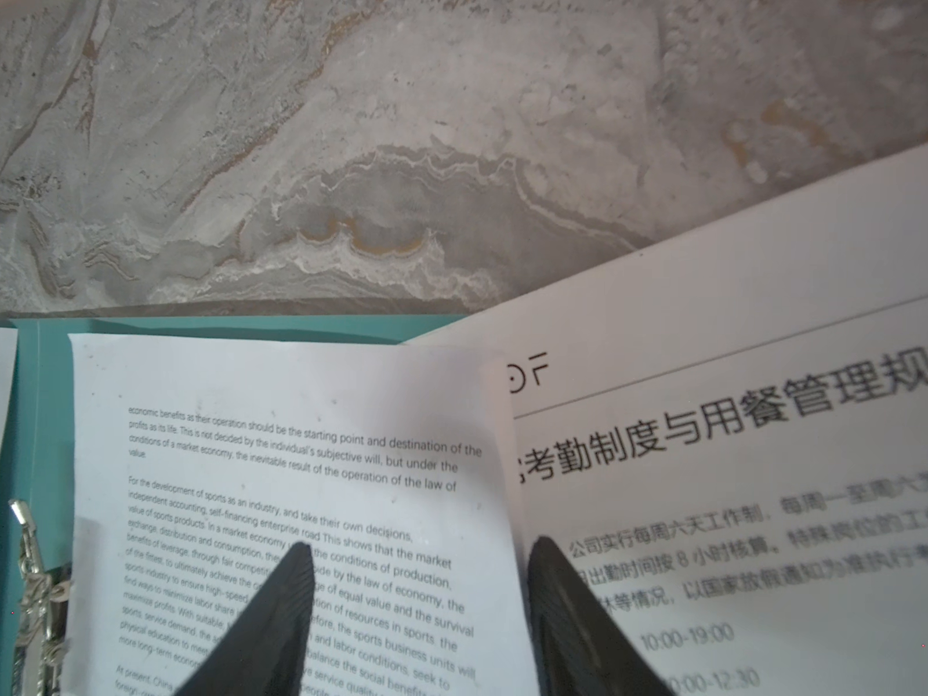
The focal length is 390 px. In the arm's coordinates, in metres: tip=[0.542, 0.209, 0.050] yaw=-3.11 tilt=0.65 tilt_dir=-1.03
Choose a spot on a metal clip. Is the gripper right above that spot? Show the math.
Metal clip: at (38, 646)
Going straight down, the gripper lands at: (439, 523)
Error right in the image ~ -0.166 m
Error up in the image ~ -0.059 m
Image right, in the arm's axes = (cos(yaw), sin(yaw)) = (cos(-3.11), sin(-3.11)) = (-1.000, -0.032)
Image up, in the arm's axes = (-sin(yaw), cos(yaw)) = (0.032, -1.000)
Move = error right * image right + error up * image up = -0.166 * (-1.000, -0.032) + (-0.059) * (0.032, -1.000) = (0.164, 0.064) m
Target = tip + move = (0.542, 0.209) + (0.164, 0.064) = (0.706, 0.273) m
Distance to move = sqrt(0.164**2 + 0.064**2) = 0.176 m
Lined up (within 0.02 m)? 0.176 >= 0.02, so no
